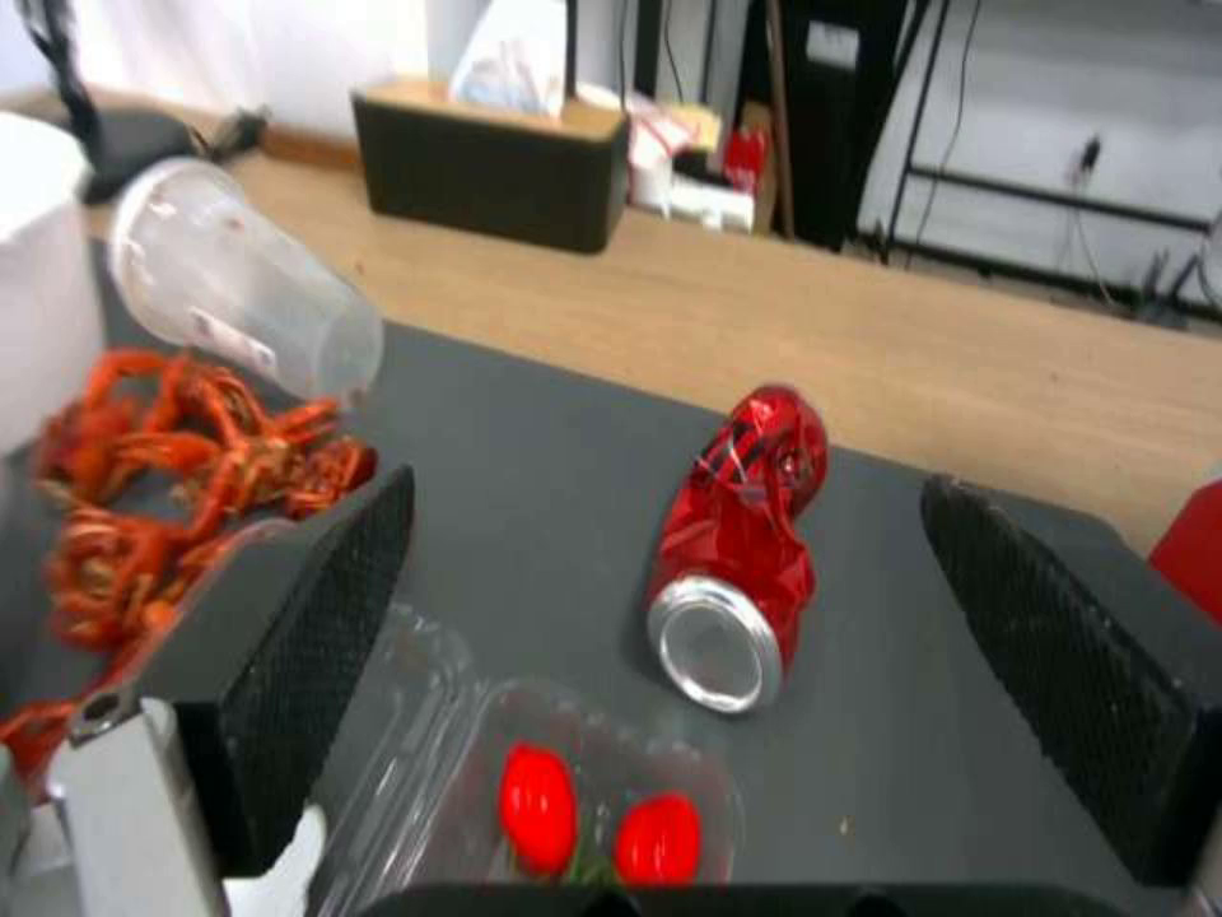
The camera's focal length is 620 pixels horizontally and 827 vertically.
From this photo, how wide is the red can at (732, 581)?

7.0 centimeters

